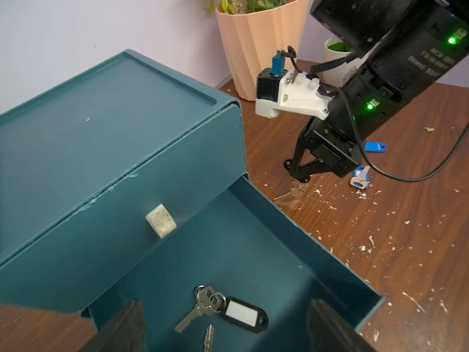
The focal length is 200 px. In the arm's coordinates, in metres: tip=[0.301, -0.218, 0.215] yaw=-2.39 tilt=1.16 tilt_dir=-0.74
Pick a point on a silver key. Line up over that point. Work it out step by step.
Silver key: pixel (209, 336)
Spot straight below the gripper: (247, 333)
Offset right in the image: about -0.038 m
Offset up in the image: about -0.003 m
Image right, in the arm's axes = (cos(yaw), sin(yaw)) = (cos(-2.39), sin(-2.39)) = (-0.731, -0.683)
Image up, in the arm's axes = (-sin(yaw), cos(yaw)) = (0.683, -0.731)
Move = offset right * image right + offset up * image up = -0.038 * (-0.731, -0.683) + (-0.003) * (0.683, -0.731) = (0.026, 0.028) m
New position = tip + move = (0.301, -0.218) + (0.026, 0.028) = (0.327, -0.190) m
Distance to move = sqrt(0.026^2 + 0.028^2) = 0.038 m
Lined up before the move (within 0.02 m)? 0.038 >= 0.02, so no
